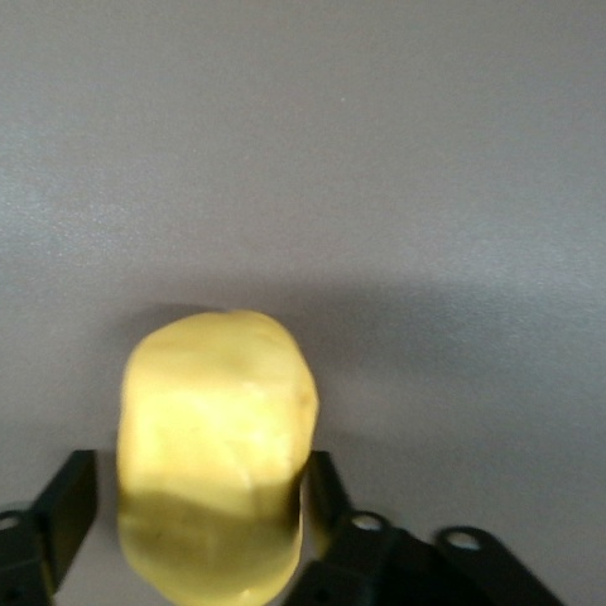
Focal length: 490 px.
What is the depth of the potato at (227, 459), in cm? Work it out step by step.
Actual span: about 5.0 cm
Edges: (118, 449), (302, 466)
Apparent span = sqrt((302 - 118)^2 + (466 - 449)^2) = 185 px
Distance = focal length * actual span / apparent span = 490 * 5.0 / 185 = 13.2 cm
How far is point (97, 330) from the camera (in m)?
0.166
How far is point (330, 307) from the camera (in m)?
0.166
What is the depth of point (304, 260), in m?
0.165
